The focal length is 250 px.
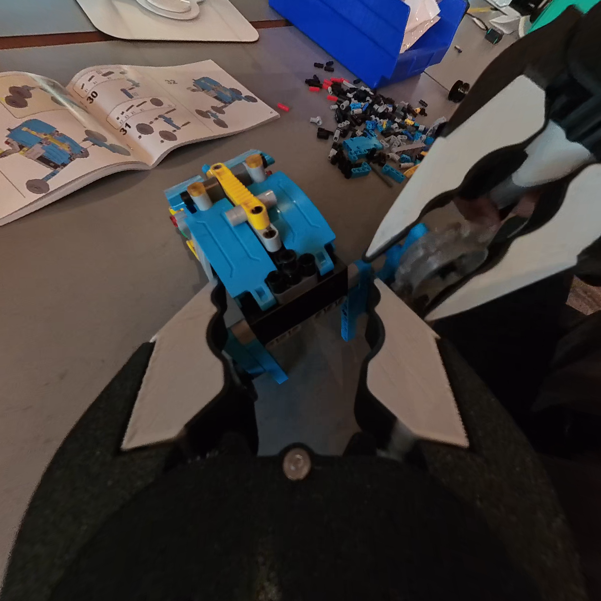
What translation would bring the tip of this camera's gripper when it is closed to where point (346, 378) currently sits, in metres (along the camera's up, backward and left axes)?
(-0.078, -0.051, -0.037)

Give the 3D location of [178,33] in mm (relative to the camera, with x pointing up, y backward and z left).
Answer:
(360, -340, 164)

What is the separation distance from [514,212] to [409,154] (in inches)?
9.89

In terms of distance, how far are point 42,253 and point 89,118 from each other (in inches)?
5.48

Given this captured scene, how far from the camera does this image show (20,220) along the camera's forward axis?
0.188m

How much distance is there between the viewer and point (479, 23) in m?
0.826

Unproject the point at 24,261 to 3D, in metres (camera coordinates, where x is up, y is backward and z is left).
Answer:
(0.028, -0.177, 0.194)

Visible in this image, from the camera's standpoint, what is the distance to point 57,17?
11.59 inches

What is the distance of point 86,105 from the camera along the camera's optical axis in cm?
24.8

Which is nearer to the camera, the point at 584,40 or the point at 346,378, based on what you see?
the point at 584,40

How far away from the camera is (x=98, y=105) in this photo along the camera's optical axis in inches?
9.69

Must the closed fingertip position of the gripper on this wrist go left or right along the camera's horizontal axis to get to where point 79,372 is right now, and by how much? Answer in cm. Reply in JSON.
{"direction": "left", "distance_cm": 13.9}

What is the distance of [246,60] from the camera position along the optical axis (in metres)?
0.363

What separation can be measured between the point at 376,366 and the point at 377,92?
1.721ft

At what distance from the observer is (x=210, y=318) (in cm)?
9.8

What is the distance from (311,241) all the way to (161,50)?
1.308ft

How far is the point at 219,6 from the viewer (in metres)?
0.401

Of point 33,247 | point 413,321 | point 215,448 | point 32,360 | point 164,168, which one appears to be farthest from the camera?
point 164,168

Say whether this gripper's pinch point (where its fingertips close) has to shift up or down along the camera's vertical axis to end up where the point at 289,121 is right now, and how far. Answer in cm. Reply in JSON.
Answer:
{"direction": "up", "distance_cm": 21.9}

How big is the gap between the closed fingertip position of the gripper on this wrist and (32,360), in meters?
0.172

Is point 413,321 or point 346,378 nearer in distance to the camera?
point 413,321

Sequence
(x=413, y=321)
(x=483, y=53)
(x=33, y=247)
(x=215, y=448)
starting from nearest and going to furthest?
(x=215, y=448) → (x=413, y=321) → (x=33, y=247) → (x=483, y=53)

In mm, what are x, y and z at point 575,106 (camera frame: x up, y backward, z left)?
(85, -110, -121)

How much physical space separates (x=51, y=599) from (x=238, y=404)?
13.1 cm

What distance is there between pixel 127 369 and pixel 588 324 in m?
0.362

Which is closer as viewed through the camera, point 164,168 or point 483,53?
point 164,168

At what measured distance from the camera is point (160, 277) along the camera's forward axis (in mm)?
198
